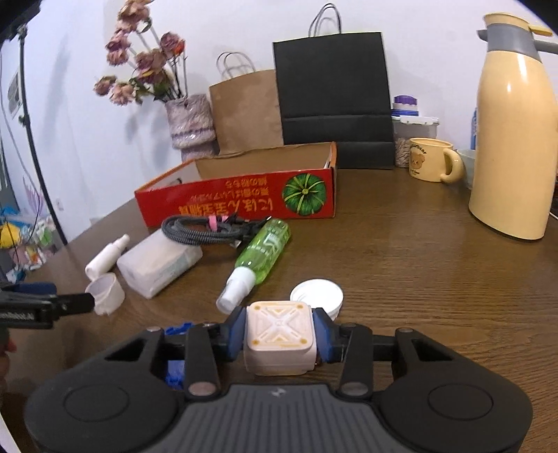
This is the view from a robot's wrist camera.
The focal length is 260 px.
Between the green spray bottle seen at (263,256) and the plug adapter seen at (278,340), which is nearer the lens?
The plug adapter sits closer.
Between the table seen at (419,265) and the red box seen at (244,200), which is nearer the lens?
The table sits closer.
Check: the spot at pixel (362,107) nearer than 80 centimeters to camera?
Yes
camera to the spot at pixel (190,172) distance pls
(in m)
Depth: 0.549 meters.
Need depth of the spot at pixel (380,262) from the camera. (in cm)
I'd say 25.1 centimeters.
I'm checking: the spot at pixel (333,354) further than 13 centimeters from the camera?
No
